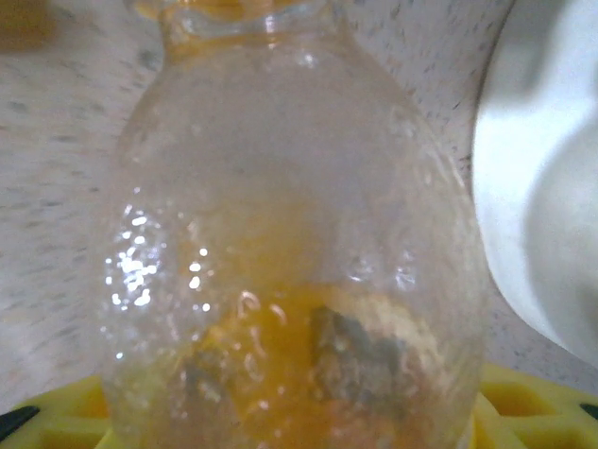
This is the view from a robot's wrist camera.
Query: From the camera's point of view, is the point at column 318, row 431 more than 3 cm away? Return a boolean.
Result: True
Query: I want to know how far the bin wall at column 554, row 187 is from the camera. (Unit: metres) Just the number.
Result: 0.114
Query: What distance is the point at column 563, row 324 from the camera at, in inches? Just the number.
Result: 5.4
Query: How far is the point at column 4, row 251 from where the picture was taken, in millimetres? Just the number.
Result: 113
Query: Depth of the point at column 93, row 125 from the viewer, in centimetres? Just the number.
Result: 11.3
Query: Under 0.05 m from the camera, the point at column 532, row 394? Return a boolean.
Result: False
